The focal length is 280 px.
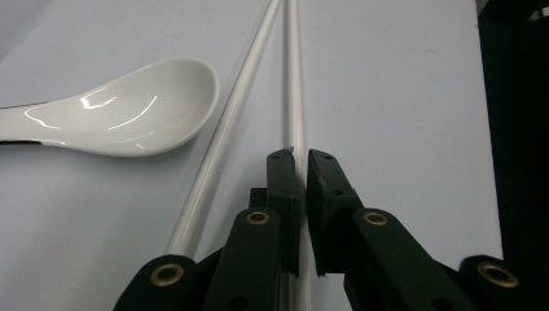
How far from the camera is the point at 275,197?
7.7 centimetres

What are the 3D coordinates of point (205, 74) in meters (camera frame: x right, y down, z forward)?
(-0.024, -0.028, 0.098)

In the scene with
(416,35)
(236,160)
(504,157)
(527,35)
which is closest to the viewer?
(236,160)

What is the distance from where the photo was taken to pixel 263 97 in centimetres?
13.6

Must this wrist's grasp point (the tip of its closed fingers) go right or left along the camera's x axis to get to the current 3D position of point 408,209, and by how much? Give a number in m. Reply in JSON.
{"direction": "right", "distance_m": 0.047}

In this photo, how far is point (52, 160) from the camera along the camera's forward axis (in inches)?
4.42

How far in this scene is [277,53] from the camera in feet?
0.489

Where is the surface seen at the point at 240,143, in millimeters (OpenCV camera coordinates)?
(-14, -5, 124)

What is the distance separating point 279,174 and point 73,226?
8.0cm

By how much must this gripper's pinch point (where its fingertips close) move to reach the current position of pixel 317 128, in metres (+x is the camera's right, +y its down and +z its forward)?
(0.010, -0.019, 0.019)

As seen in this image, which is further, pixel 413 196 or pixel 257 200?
pixel 413 196

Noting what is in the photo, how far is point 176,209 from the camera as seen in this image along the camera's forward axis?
107 millimetres

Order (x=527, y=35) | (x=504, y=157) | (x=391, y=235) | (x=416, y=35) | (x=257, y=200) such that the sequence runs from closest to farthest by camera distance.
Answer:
1. (x=391, y=235)
2. (x=257, y=200)
3. (x=416, y=35)
4. (x=504, y=157)
5. (x=527, y=35)

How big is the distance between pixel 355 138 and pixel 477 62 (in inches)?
3.83

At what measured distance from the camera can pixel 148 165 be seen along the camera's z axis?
0.374 feet

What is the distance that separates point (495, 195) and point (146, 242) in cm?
15.0

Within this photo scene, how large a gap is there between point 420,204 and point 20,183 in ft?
0.531

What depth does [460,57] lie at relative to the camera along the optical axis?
16.3 cm

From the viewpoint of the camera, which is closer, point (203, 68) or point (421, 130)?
point (203, 68)

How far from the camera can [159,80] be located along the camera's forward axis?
108 mm

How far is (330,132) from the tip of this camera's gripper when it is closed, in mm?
30

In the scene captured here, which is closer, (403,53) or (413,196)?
(413,196)

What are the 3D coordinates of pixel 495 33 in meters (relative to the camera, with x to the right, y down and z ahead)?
(0.235, -0.129, 0.294)

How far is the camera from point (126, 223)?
10.5 centimetres

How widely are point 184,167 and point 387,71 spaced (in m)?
0.117

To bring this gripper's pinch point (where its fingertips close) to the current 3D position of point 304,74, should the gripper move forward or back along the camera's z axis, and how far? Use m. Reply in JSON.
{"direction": "forward", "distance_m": 0.032}

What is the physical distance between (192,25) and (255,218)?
0.124 metres
